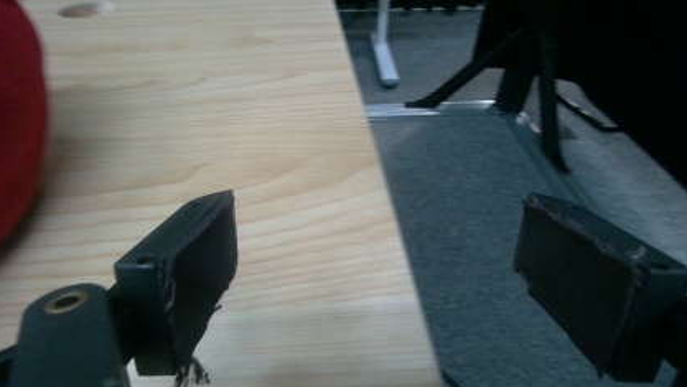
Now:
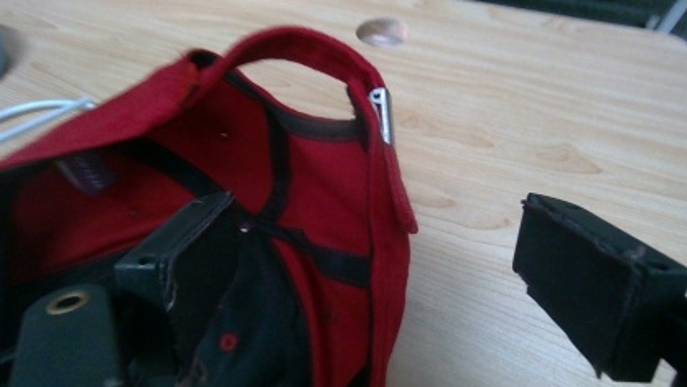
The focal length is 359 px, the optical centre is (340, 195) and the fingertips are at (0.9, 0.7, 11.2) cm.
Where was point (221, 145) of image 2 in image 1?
out of view
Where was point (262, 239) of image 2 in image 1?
out of view
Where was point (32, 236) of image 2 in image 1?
out of view
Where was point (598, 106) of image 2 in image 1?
[269, 14]
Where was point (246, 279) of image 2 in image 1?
out of view
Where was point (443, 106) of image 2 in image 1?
[146, 37]
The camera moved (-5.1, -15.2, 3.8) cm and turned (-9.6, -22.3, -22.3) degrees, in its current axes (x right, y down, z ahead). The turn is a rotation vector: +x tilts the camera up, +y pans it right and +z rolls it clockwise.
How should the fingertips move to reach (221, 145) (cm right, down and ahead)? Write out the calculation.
In image 1: out of view, so can't triangulate
Depth by eye ≈ 20.4 cm
Right of the camera = (x − centre x) × depth / focal length = (221 − 340) × 20.4 / 359 = -6.8 cm
Down from the camera = (y − centre y) × depth / focal length = (145 − 195) × 20.4 / 359 = -2.8 cm
From the fingertips = (right, down, depth) − fingertips = (-6.8, -2.8, 20.4) − (0.9, 0.7, 11.2) = (-7.7, -3.5, 9.2) cm
If I closed now, would that point be between the fingertips? no
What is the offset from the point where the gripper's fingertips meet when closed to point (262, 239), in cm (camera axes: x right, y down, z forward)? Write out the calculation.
In image 1: out of view, so can't triangulate
Depth by eye ≈ 20.1 cm
Right of the camera = (x − centre x) × depth / focal length = (262 − 340) × 20.1 / 359 = -4.4 cm
Down from the camera = (y − centre y) × depth / focal length = (239 − 195) × 20.1 / 359 = 2.5 cm
From the fingertips = (right, down, depth) − fingertips = (-4.4, 2.5, 20.1) − (0.9, 0.7, 11.2) = (-5.3, 1.8, 8.9) cm
If I closed now, would that point be between the fingertips? no
